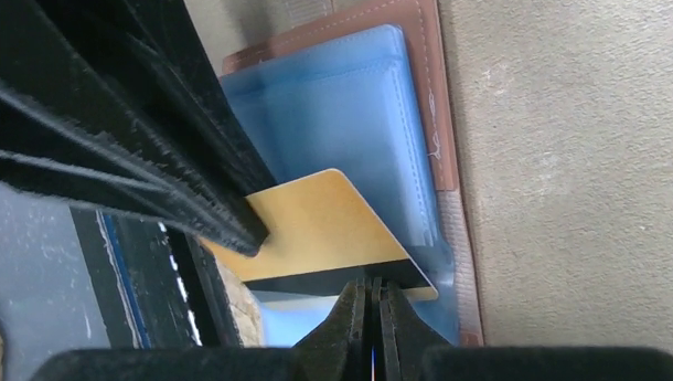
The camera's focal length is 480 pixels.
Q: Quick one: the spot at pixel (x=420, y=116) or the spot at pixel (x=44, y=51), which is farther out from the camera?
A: The spot at pixel (x=420, y=116) lies farther out.
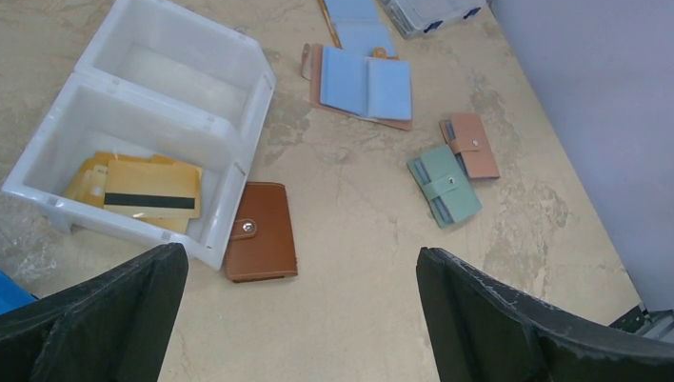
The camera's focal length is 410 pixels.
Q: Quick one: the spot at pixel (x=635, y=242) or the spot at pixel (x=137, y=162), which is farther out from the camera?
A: The spot at pixel (x=635, y=242) lies farther out.
